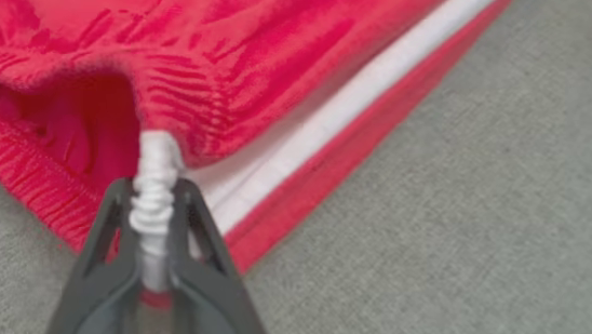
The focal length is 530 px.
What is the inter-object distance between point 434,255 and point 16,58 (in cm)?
14.6

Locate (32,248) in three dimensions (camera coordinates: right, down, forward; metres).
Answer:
(-0.075, 0.024, 0.141)

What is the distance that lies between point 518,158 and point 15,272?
183 mm

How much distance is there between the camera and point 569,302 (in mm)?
195

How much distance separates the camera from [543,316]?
0.615 ft

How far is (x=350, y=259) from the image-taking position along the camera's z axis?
0.568ft

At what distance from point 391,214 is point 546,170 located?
0.072 m

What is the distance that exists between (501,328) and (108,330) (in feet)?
0.467

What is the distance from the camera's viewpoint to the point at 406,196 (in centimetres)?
19.4

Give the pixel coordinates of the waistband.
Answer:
(166, 176)

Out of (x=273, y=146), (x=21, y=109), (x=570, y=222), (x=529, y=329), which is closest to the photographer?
(x=273, y=146)

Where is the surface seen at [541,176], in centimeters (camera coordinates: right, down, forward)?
(8.8, 0.3, 22.1)

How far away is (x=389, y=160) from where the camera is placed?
0.658ft

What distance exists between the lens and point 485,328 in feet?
0.582

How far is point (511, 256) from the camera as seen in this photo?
196mm

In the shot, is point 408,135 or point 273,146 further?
point 408,135

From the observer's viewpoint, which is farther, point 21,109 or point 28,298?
point 21,109

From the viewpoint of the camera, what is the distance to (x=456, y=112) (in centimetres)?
22.5
